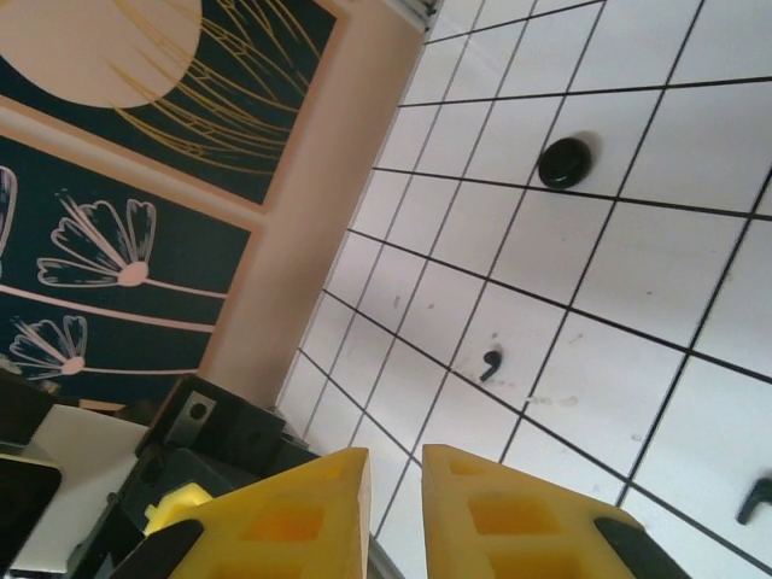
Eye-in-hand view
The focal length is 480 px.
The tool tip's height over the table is 11.6 inches.
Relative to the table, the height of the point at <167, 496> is 12.2 inches.
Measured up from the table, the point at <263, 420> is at 10.8 inches.
